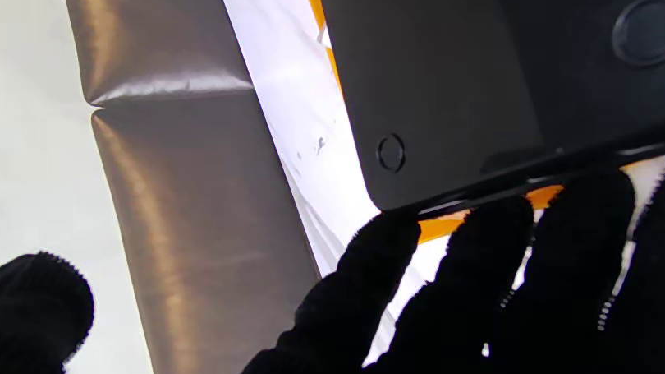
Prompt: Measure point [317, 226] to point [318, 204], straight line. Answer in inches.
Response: 1.1

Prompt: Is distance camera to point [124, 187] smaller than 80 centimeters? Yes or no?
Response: yes

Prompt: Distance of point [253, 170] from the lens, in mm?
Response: 510

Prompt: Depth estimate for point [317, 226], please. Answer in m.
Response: 0.463

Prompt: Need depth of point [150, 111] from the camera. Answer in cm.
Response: 48.7

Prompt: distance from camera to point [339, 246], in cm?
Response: 42.7

